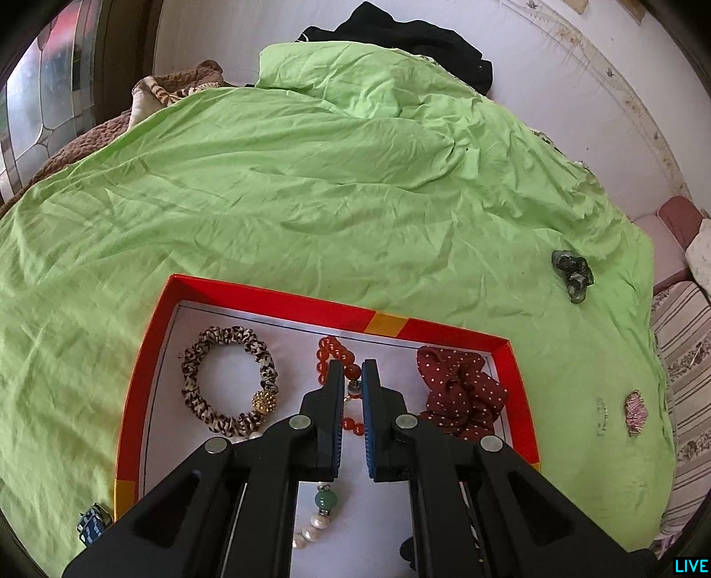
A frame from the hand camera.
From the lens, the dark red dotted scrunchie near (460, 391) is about one hundred fifty-six millimetres away.
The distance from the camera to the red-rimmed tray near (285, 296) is one hundred fifty-four millimetres.
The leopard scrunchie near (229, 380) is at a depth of one hundred thirty-five millimetres.
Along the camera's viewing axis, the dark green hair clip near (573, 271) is three hundred fifty-eight millimetres out.
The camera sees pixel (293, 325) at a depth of one hundred sixty-nine millimetres.
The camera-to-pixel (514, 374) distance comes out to one hundred ninety-nine millimetres.
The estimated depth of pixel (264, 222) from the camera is two hundred ten millimetres.
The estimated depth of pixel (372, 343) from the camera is one hundred eighty-five millimetres.
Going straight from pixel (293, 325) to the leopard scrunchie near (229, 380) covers fifty-four millimetres.
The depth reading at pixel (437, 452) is sixty-four millimetres.
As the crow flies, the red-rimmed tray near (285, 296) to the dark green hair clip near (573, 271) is four hundred sixty-eight millimetres.
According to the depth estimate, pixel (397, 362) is one hundred eighty-five millimetres from the camera.
